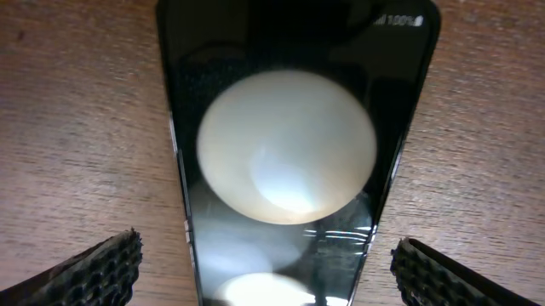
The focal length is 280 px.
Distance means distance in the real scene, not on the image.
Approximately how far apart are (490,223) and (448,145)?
4.4 centimetres

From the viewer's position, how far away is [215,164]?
0.094 m

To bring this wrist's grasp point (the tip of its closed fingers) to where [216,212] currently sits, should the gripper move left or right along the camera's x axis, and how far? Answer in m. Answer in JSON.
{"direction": "left", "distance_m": 0.021}

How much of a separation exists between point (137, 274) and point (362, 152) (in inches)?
3.44

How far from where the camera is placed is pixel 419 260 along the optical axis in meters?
0.085

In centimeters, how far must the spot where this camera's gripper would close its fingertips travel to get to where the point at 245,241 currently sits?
2.3

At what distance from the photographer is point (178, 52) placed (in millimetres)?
83

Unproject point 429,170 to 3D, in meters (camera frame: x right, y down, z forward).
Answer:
(0.057, 0.006, 0.100)

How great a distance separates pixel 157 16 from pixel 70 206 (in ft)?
0.297

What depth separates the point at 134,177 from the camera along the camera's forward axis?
108 mm

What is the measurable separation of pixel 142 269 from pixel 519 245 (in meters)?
0.170

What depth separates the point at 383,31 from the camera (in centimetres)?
7.7

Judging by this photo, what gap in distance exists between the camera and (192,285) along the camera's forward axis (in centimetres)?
13.8

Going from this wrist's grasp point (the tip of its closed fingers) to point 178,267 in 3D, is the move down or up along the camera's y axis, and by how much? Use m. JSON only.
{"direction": "down", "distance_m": 0.021}

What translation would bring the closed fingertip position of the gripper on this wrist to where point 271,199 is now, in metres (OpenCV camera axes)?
(0.000, -0.018, 0.001)

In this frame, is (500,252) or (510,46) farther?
(500,252)

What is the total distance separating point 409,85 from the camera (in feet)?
0.274

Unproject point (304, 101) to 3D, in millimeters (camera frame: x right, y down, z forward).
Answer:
(9, -16, 83)

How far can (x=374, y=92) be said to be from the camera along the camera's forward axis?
84 mm

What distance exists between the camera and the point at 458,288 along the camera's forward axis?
0.069m

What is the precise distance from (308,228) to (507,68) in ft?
0.275

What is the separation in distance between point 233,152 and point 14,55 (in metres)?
0.076

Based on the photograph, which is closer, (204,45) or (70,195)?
(204,45)

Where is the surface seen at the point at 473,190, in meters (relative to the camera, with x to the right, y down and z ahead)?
(0.075, 0.014, 0.103)

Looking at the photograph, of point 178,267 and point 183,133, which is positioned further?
point 178,267
